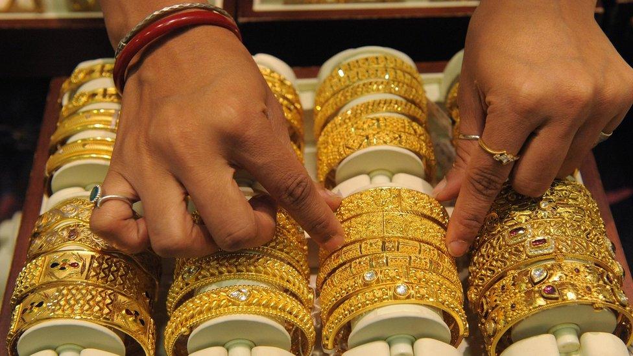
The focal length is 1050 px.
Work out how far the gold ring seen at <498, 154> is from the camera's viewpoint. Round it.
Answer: Approximately 19 inches.
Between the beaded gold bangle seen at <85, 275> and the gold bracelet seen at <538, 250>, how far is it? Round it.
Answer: Looks like 8 inches.
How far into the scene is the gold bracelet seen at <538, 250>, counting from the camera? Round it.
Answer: Estimated at 19 inches.
